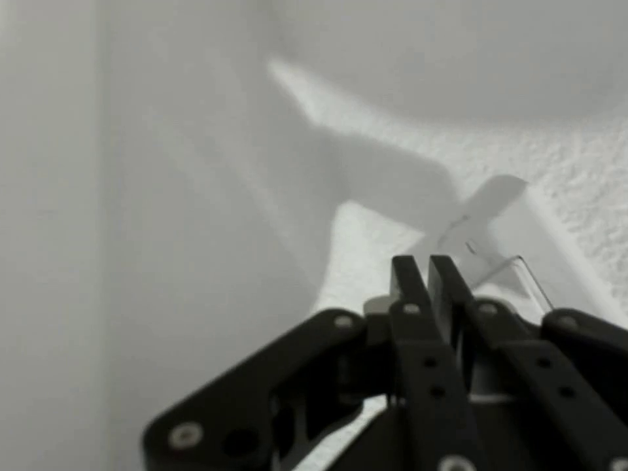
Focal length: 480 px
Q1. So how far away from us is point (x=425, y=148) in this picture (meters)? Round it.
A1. 0.24 m

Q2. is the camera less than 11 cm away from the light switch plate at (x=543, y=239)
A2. no

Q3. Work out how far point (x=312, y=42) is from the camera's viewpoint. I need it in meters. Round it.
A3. 0.34 m

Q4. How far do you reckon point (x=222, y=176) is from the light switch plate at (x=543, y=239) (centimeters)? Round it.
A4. 14 cm

